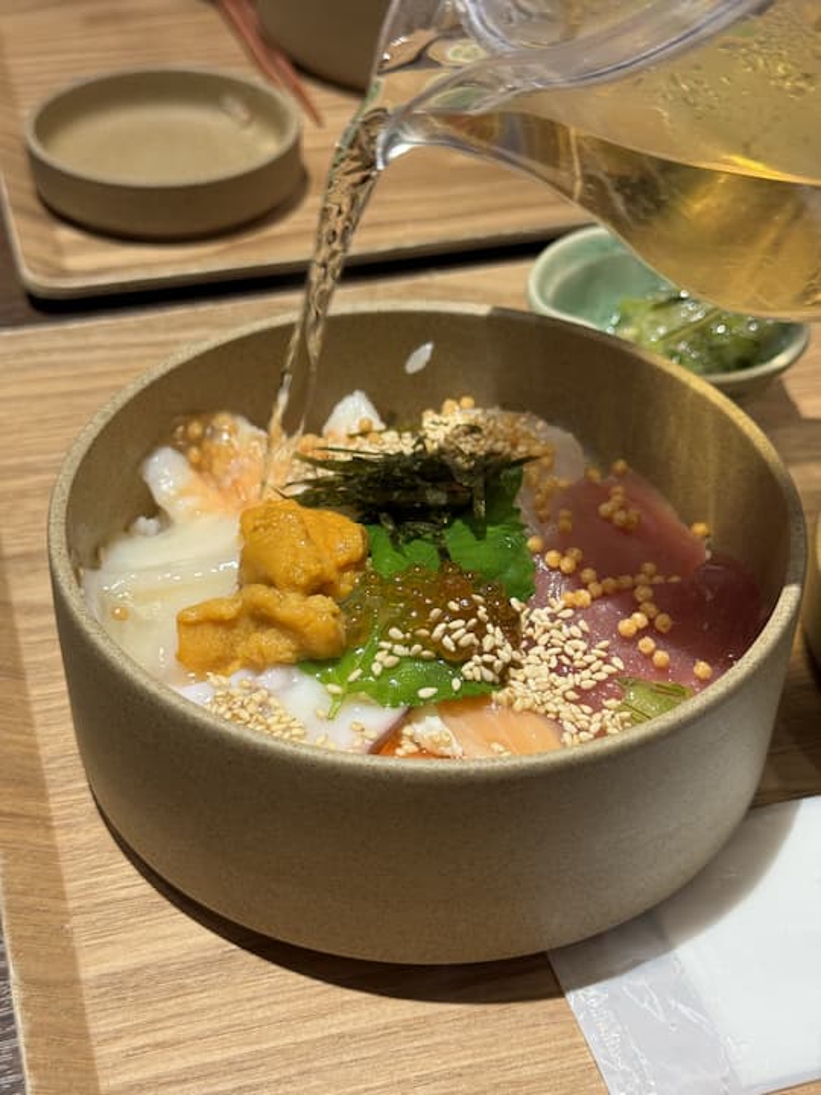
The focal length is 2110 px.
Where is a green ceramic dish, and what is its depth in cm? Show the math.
Position in the image: (622, 276)
Opposite edges: (540, 257), (786, 367)
Span in pixels = √((786 - 540)² + (367 - 257)²) = 269 px
Real span ≈ 8.3 cm
Distance from the camera = focal length × real span / span in pixels = 2110 × 8.3 / 269 = 65.1 cm
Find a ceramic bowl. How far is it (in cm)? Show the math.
Position in the image: (396, 809)
Opposite edges: (104, 809), (797, 523)
Span in pixels = √((797 - 104)² + (809 - 523)²) = 750 px
Real span ≈ 15.9 cm
Distance from the camera = focal length × real span / span in pixels = 2110 × 15.9 / 750 = 44.7 cm
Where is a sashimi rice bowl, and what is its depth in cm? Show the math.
Position in the image: (427, 628)
Opposite edges: (63, 634), (792, 628)
Span in pixels = √((792 - 63)² + (634 - 628)²) = 729 px
Real span ≈ 16.9 cm
Distance from the camera = focal length × real span / span in pixels = 2110 × 16.9 / 729 = 48.9 cm
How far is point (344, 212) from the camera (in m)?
0.501
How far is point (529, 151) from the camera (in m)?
0.496
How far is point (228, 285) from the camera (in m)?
0.697
